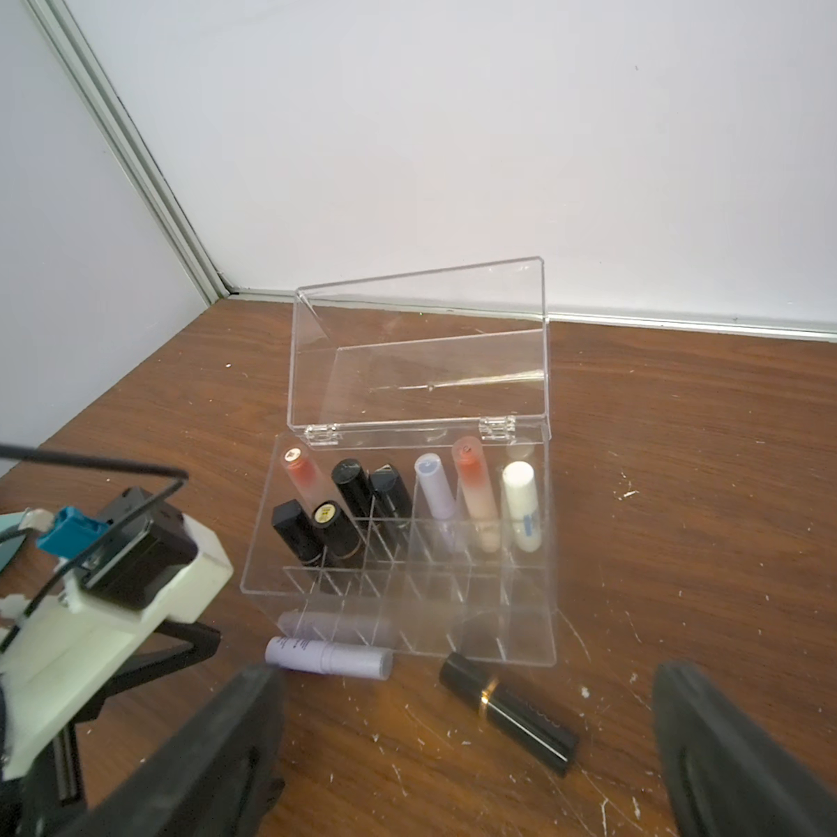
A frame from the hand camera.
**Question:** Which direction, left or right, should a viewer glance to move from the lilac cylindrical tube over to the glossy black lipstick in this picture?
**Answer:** right

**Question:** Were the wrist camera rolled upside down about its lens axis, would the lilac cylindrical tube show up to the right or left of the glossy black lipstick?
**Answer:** right

